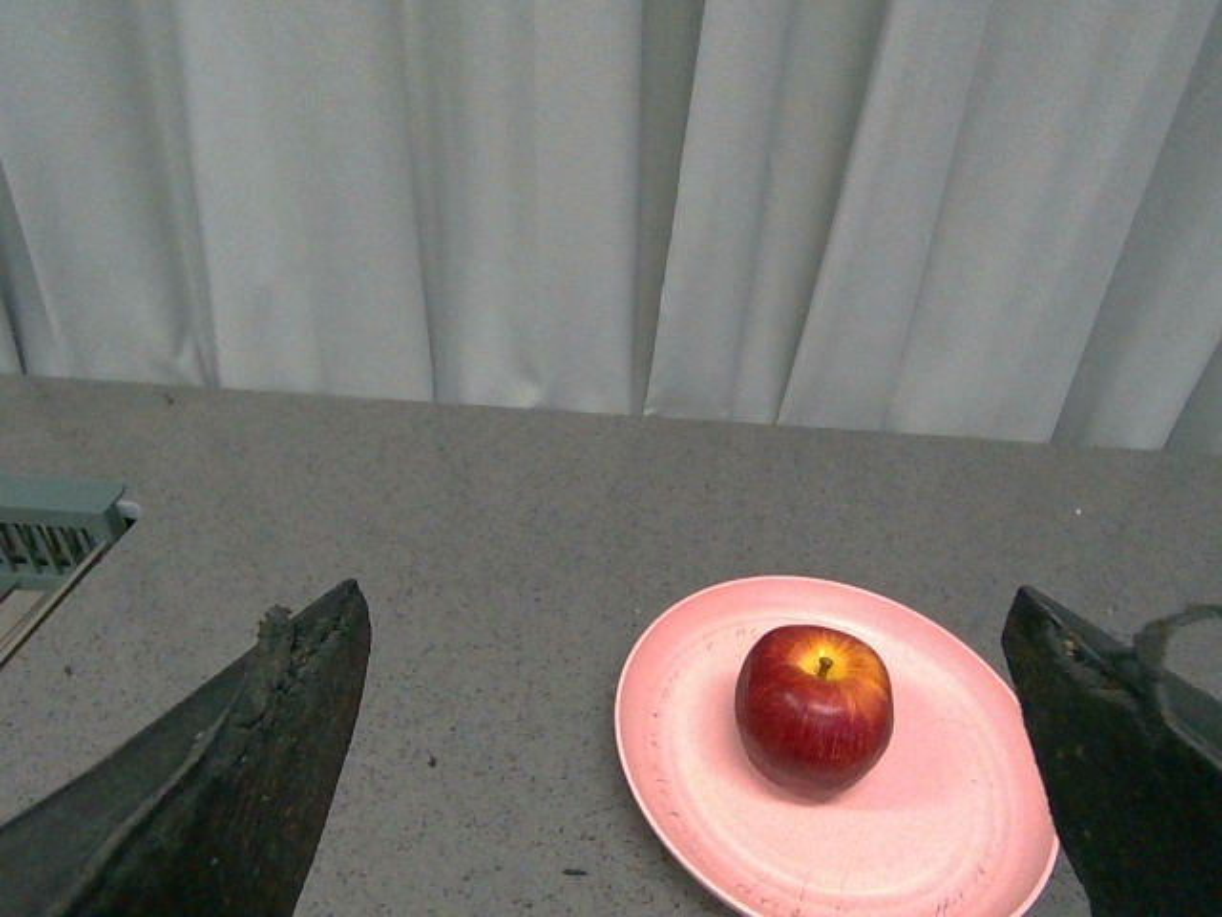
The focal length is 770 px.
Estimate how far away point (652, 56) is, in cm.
57.9
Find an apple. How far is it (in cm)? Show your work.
Position in the image: (812, 692)
Edge pixels: (814, 625), (814, 797)
Size in the image = 797 − 625 = 172 px
Actual size ≈ 8.3 cm
Depth = focal length × actual size / size in the image = 770 × 8.3 / 172 = 37.2 cm
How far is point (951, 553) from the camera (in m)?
0.58
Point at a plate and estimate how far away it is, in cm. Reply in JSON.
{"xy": [944, 831], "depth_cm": 37.5}
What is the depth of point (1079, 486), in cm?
67.2
